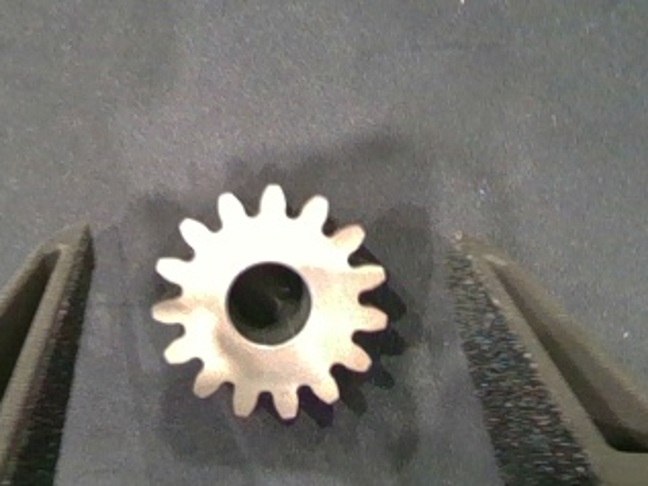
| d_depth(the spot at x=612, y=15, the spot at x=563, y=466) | 6.2 cm |
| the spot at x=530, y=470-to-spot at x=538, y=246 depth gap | 5.5 cm |
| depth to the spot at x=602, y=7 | 14.8 cm |
